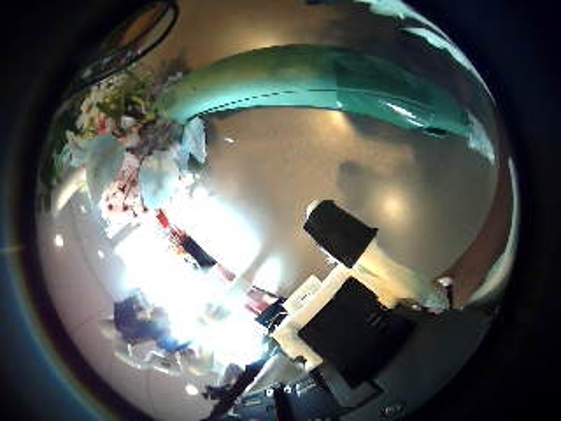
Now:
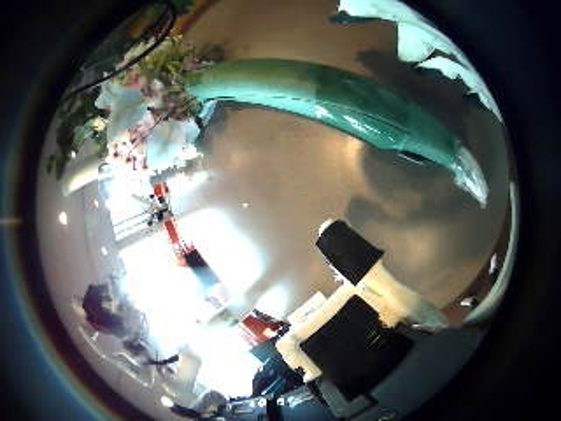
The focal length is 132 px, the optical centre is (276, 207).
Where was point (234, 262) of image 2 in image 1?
[233, 257]
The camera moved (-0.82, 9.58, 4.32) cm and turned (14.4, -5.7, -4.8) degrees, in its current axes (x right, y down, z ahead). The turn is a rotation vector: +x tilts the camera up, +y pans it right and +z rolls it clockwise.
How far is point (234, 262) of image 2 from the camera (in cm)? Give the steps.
Match in image 1: (233, 257)
Lens distortion: small
With the camera's turn undone = (233, 257) rotated by (-14.4, 5.7, 4.8) degrees = (236, 294)
Disparity in y = 294 - 262 = 32 px
Pixels from centre = 294 - 207 = 87 px
Depth = (focal length * move down - pixels from centre * move ahead) / disparity = (132 * 9.58 - 87 * 4.32) / 32 = (1264.56 - 375.84) / 32 = 888.72 / 32 = 27.8 cm
